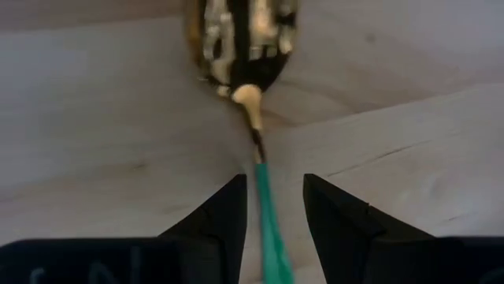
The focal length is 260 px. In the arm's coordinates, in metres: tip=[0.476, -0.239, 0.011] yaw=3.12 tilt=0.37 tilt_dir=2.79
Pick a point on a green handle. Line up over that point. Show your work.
Green handle: pixel (266, 217)
Going straight down, the gripper lands at: (272, 181)
Gap right in the image ≈ -0.003 m
Gap up in the image ≈ -0.019 m
Image right, in the arm's axes = (cos(yaw), sin(yaw)) = (cos(3.12), sin(3.12)) = (-1.000, 0.022)
Image up, in the arm's axes = (-sin(yaw), cos(yaw)) = (-0.022, -1.000)
Move = gap right × image right + gap up × image up = -0.003 × (-1.000, 0.022) + (-0.019) × (-0.022, -1.000) = (0.003, 0.019) m
Target = tip + move = (0.476, -0.239) + (0.003, 0.019) = (0.479, -0.220) m
Length of the move = √(0.003² + 0.019²) = 0.019 m
Lined up to begin with (within 0.02 m)? 0.019 < 0.02, so yes
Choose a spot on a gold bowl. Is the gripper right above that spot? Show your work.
Gold bowl: pixel (239, 39)
Going straight down, the gripper lands at: (272, 181)
Gap right in the image ≈ -0.013 m
Gap up in the image ≈ 0.060 m
Image right, in the arm's axes = (cos(yaw), sin(yaw)) = (cos(3.12), sin(3.12)) = (-1.000, 0.022)
Image up, in the arm's axes = (-sin(yaw), cos(yaw)) = (-0.022, -1.000)
Move = gap right × image right + gap up × image up = -0.013 × (-1.000, 0.022) + 0.060 × (-0.022, -1.000) = (0.012, -0.060) m
Target = tip + move = (0.476, -0.239) + (0.012, -0.060) = (0.488, -0.299) m
Length of the move = √(0.012² + (-0.060)²) = 0.061 m
Lined up (within 0.02 m)? 0.061 ≥ 0.02, so no
